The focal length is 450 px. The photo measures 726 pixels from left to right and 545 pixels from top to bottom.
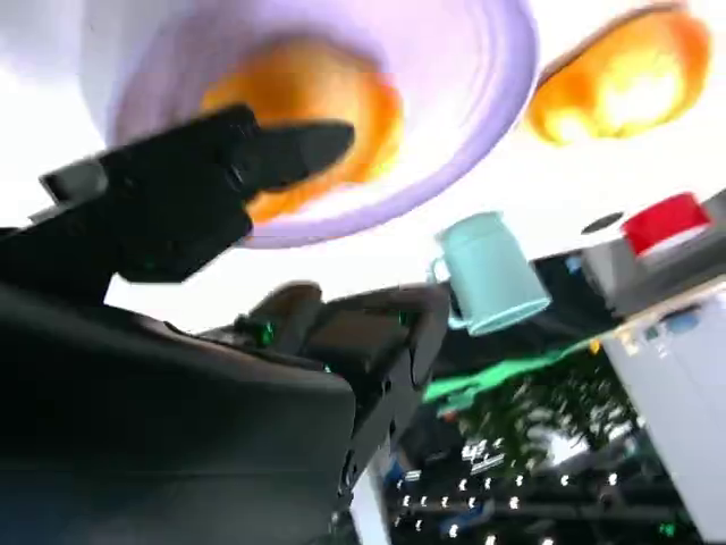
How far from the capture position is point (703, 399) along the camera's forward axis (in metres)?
1.880

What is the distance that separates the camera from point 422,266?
0.493m

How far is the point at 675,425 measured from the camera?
202.9 cm

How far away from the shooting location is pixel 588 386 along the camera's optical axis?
3.771m

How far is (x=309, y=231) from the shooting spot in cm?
28.9

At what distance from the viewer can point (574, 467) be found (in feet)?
14.897

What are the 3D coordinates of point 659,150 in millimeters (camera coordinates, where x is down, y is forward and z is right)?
(-117, 408, 275)

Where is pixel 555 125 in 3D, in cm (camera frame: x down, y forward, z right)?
(-9.2, 26.8, 11.6)

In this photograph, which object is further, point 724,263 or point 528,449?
point 528,449

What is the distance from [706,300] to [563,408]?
234.1 cm

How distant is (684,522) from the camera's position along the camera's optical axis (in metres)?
3.985

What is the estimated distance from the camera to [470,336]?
0.914 metres

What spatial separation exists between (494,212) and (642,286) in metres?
1.732

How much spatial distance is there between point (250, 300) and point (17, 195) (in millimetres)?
230

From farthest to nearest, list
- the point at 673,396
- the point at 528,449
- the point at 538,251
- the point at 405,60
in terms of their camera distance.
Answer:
the point at 528,449
the point at 673,396
the point at 538,251
the point at 405,60

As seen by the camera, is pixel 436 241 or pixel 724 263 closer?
pixel 436 241

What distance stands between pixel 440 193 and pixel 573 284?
823 mm

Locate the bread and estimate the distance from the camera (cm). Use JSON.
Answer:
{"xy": [328, 95], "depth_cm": 18.7}

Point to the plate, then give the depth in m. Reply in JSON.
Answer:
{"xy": [475, 103], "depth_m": 0.243}
